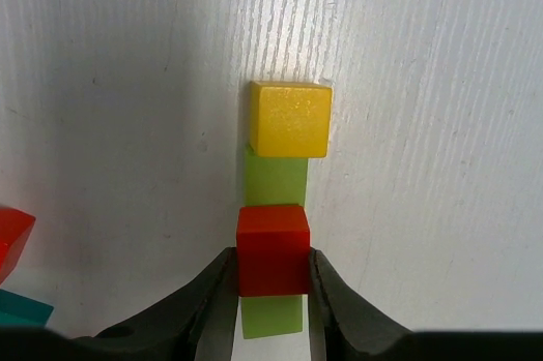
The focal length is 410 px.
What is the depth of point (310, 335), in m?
0.137
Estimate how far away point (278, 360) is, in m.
0.206
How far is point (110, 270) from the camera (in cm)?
17.1
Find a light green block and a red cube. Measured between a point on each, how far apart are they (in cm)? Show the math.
Light green block: pixel (276, 181), depth: about 15.6 cm
Red cube: pixel (274, 232), depth: about 13.7 cm
Difference in the image plane: about 1.9 cm
Depth difference = 15.6 - 13.7 = 1.9 cm
Straight-line distance = sqrt(difference in the image plane^2 + depth difference^2) = sqrt(1.9^2 + 1.9^2) = 2.7 cm
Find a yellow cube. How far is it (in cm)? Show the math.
Pixel: (289, 124)
Opposite edges: (251, 118), (329, 121)
Size in pixels = sqrt((329 - 251)^2 + (121 - 118)^2) = 78 px
True size: about 2.7 cm
Distance from the camera = focal length * true size / size in pixels = 410 * 2.7 / 78 = 14.2 cm
